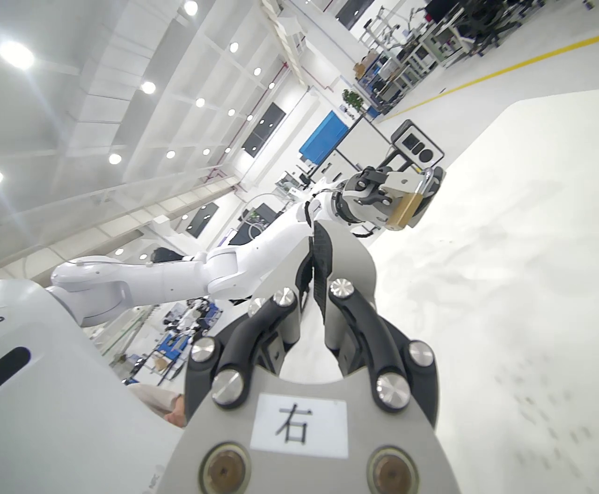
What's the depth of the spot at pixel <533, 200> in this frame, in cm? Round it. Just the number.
30
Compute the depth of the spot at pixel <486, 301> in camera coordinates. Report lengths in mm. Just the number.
273
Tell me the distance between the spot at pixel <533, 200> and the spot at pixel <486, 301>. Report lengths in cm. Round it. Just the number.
17
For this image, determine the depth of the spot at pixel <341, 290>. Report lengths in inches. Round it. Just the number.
3
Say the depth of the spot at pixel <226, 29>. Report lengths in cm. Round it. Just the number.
379
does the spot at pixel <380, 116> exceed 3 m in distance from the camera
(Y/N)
Y
